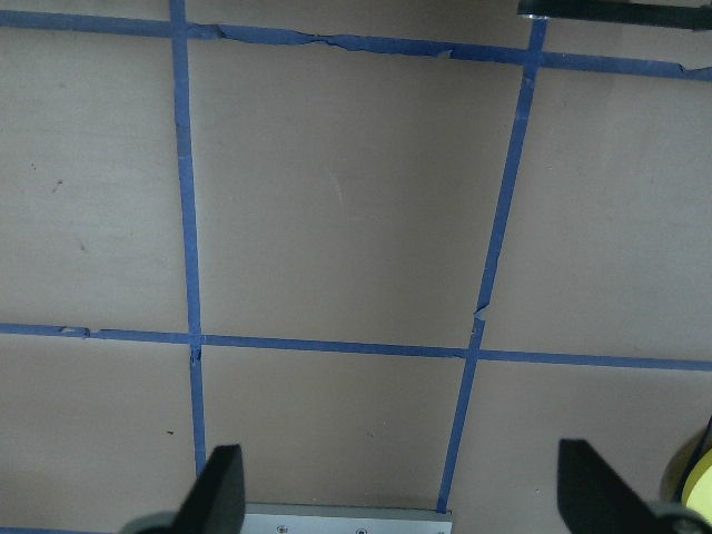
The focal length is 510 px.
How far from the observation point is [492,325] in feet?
1.45

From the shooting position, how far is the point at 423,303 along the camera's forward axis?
432 mm

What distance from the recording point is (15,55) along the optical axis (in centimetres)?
34.8

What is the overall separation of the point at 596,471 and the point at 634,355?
0.38m

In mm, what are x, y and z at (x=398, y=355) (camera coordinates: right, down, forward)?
(34, 79, 454)

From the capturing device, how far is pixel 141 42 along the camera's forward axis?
347 millimetres

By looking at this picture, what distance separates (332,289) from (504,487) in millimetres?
282

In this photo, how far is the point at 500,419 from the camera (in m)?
0.48

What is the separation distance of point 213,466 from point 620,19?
0.33m

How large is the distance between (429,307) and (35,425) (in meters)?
0.38

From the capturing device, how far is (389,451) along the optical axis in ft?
1.64

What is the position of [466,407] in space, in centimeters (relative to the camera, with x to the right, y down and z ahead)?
(9.9, 13.1, 47.8)

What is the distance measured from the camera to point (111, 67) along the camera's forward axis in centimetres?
35.3

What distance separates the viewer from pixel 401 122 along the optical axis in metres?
0.37

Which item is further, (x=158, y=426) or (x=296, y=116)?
(x=158, y=426)

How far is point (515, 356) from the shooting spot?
45.6 centimetres

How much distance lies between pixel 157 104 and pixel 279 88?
8.8 cm

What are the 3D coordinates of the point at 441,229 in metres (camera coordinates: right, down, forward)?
(0.063, -0.029, 0.406)

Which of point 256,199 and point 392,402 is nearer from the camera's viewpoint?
point 256,199

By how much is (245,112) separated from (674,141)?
1.038 ft

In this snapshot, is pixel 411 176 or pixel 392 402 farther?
pixel 392 402
